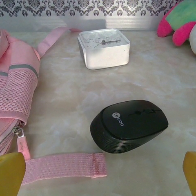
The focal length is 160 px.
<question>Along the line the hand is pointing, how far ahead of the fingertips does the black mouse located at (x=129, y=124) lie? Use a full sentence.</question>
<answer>Along the gripper's pointing direction, the black mouse located at (x=129, y=124) lies ahead of the fingertips by 8.1 centimeters.</answer>
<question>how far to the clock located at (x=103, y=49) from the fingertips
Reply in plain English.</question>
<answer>Straight-line range from the fingertips to the clock located at (x=103, y=49): 22.3 centimeters.</answer>
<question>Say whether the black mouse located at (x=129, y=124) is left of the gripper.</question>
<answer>No.</answer>
